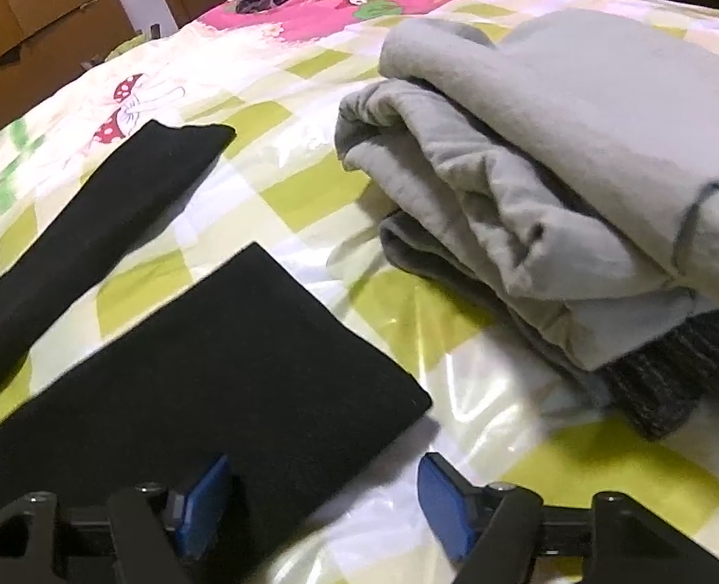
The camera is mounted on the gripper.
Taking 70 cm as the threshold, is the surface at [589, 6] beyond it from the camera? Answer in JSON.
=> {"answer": false}
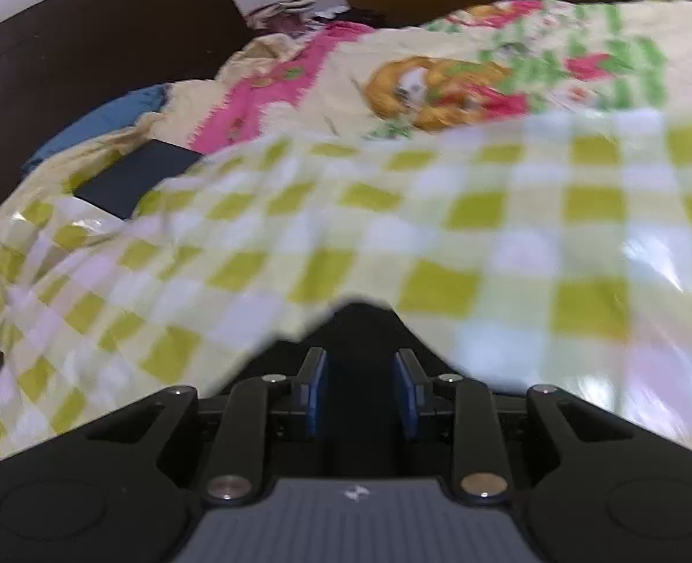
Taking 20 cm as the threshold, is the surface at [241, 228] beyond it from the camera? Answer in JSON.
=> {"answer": true}
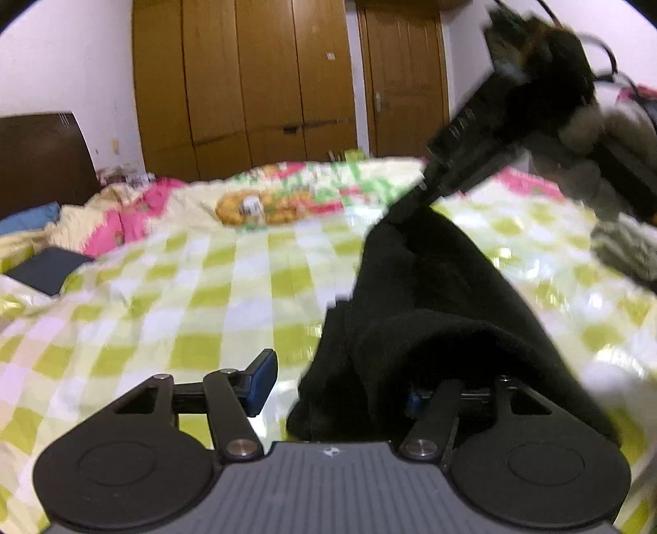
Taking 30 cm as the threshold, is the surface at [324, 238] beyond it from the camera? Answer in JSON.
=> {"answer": true}
